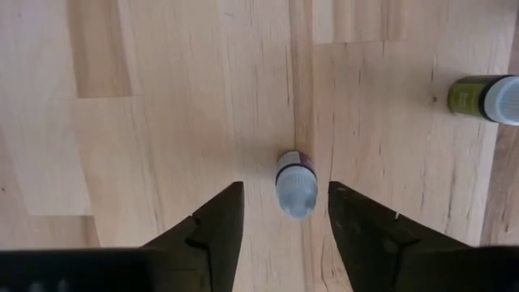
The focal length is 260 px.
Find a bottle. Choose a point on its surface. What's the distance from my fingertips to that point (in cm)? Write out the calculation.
Where the fingertips would meet: at (289, 191), depth ~ 10.9 cm
Bottle: at (296, 178), depth ~ 10.6 cm
Ahead = object depth - fingertip depth = 10.6 - 10.9 = -0.3 cm
Right of the fingertips ~ 0.2 cm
Down from the fingertips ~ -0.6 cm
Straight-line distance = sqrt(ahead**2 + right**2 + down**2) = sqrt((-0.3)**2 + 0.2**2 + (-0.6)**2) = 0.7 cm
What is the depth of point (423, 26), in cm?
11.8
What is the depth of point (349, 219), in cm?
8.3
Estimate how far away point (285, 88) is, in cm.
13.0
